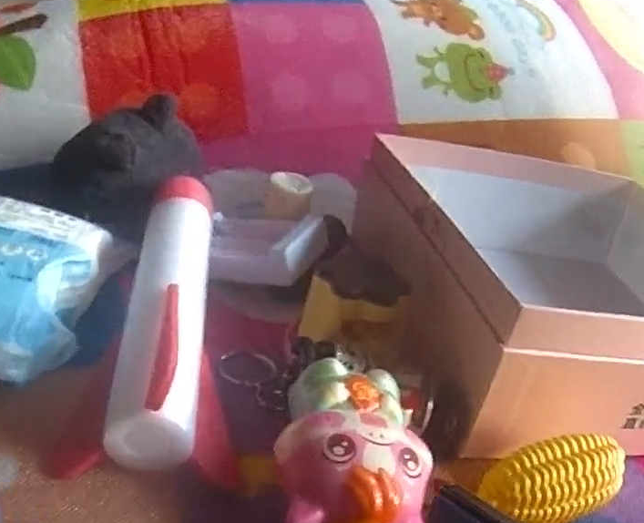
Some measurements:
what is distance of the yellow toy corn at (557,467) to the camera
[inches] Just the number.
8.6

Tell me the distance between the camera and the black plush at (130,151). [inches] Just the number.
12.3

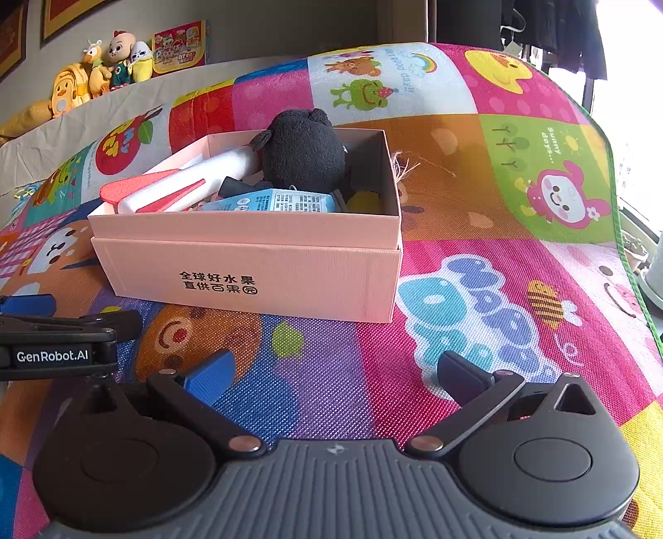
what is distance of point (304,413) to the camera
[inches] Just the number.
5.2

Tell me the distance between the camera and the pink box at (248,265). [inches] Just the number.
6.2

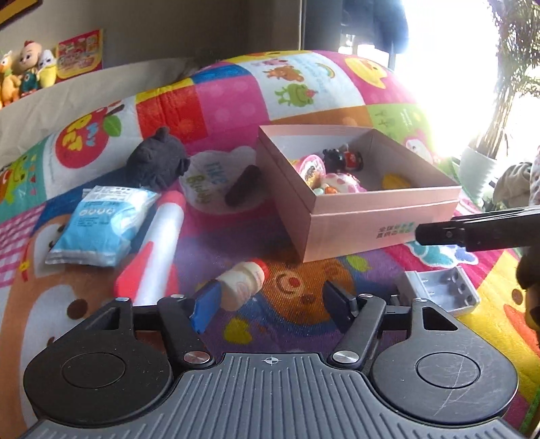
what is distance of the red-and-white rocket tube at (159,250) to the camera
[inches] Just the number.
7.1

Tell me the distance between the camera and the dark stick at (243,186). [inches] Just the number.
12.3

